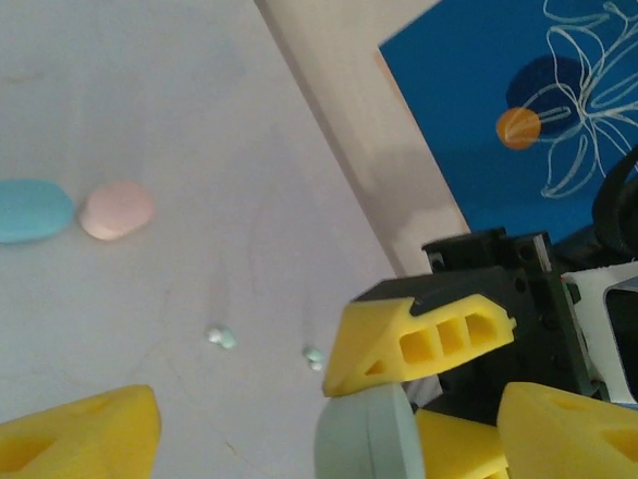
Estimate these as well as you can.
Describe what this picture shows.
Yellow gripper fingers, two of them near a pale rounded object, are seen over a light surface with a few small smooth items on it and a blue decorated panel to one side.

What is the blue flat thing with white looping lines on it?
It looks like a blue panel or picture decorated with a white line drawing of a flower.

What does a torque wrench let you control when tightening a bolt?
How much turning force is applied.

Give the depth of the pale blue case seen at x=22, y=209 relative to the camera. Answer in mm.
290 mm

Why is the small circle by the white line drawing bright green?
It isn't green; it's orange.

